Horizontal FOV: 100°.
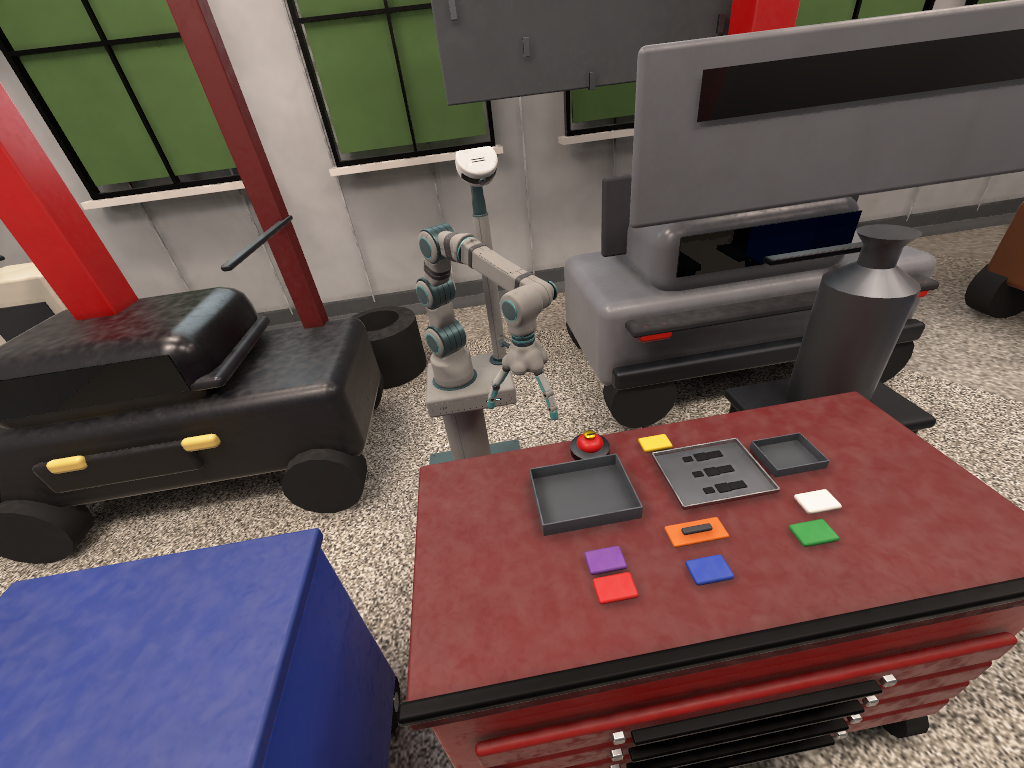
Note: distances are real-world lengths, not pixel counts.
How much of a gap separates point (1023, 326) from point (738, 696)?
4.00 m

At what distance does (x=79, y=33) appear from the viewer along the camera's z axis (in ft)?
9.47

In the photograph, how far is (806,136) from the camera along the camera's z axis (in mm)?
1709

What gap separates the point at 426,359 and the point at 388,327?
506 mm

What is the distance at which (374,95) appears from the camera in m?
3.29

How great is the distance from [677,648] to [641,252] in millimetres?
2050

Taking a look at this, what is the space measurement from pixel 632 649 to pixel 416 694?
0.44 m

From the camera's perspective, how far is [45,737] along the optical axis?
74.2cm

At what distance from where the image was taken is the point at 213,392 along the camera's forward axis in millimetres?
2053

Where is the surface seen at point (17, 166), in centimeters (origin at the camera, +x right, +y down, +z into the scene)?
(-204.6, -90.0, 178.6)

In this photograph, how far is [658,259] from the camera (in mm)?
2261

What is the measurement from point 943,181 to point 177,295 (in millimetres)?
3722

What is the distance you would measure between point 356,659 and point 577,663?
663mm

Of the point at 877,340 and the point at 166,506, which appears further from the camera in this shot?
the point at 166,506

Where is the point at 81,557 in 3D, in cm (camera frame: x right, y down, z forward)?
(-227.6, 91.7, 228.3)

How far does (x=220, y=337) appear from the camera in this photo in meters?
2.10

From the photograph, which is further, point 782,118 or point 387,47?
point 387,47

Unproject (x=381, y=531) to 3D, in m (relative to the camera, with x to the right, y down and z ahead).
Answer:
(-0.670, 0.758, 2.218)

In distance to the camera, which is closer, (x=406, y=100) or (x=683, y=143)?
(x=683, y=143)

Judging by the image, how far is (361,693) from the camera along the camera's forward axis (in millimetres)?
1167

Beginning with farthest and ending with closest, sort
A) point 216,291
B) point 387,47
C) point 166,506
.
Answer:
point 387,47 → point 166,506 → point 216,291

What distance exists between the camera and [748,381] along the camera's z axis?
2.92 metres

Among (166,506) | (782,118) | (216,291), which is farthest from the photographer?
(166,506)
